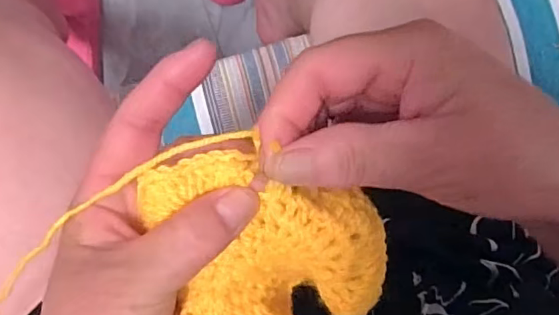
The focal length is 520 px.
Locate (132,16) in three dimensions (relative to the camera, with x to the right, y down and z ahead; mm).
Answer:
(-252, -243, 930)

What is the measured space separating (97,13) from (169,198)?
0.784 meters

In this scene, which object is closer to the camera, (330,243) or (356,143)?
(356,143)

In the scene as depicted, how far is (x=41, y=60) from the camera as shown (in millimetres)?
376

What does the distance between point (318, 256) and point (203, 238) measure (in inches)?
1.89

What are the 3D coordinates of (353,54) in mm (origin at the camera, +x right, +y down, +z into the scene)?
(26, -35, 177)

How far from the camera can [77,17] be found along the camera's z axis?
0.860 metres

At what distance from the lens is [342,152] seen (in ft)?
0.584

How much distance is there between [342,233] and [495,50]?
0.228 meters

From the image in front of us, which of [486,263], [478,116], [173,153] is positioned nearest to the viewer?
[478,116]

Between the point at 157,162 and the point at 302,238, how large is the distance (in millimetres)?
60

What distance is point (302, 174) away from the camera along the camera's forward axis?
0.181 m

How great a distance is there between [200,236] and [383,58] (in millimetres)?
87

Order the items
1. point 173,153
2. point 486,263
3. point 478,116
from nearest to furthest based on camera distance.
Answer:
point 478,116 → point 173,153 → point 486,263

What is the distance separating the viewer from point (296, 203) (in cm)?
19.6

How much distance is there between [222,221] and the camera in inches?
7.24

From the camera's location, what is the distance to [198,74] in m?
0.208

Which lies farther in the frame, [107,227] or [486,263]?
[486,263]

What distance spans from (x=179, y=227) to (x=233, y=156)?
3.2cm

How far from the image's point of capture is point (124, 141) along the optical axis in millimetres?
208

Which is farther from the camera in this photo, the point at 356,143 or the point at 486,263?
the point at 486,263

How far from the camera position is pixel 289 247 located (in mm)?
202

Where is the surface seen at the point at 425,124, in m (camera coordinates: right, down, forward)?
(0.049, -0.011, 0.171)
